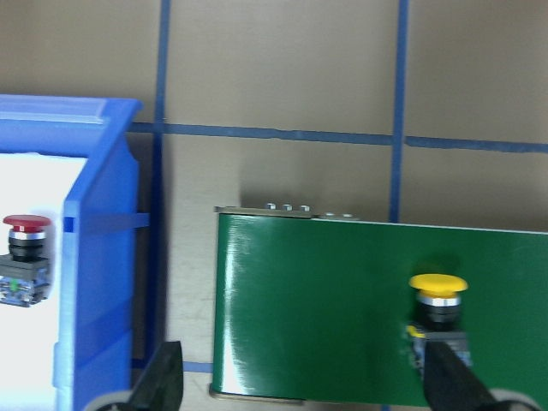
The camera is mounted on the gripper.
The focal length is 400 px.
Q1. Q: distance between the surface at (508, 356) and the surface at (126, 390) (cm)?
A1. 34.4 centimetres

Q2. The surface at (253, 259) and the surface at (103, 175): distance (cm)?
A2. 14.1 centimetres

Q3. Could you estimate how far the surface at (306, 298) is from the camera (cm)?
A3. 32.7 centimetres

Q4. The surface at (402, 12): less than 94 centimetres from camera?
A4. yes

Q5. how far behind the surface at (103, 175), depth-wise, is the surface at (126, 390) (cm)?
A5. 5.8 centimetres

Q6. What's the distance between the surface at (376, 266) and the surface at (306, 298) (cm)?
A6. 6.3 centimetres

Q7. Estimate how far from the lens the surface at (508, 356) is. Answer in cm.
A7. 32.3 centimetres

